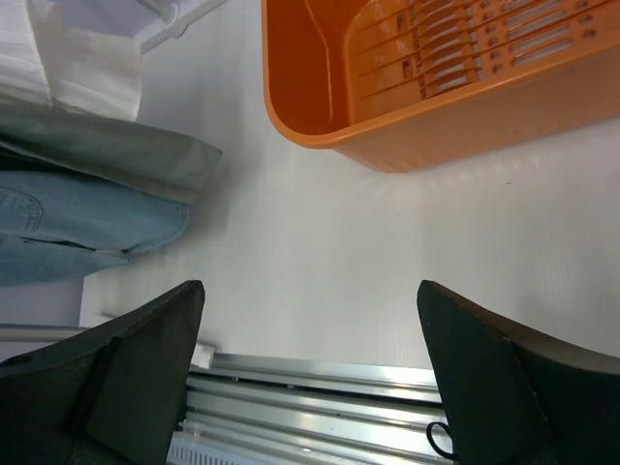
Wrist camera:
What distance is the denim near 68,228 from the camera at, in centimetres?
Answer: 44.7 centimetres.
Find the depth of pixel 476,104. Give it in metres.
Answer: 0.273 metres.
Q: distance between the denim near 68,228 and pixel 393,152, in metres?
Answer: 0.385 metres.
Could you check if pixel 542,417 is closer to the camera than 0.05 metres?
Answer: No.
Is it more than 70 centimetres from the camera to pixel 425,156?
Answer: No.
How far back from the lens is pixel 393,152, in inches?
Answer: 14.2 inches.
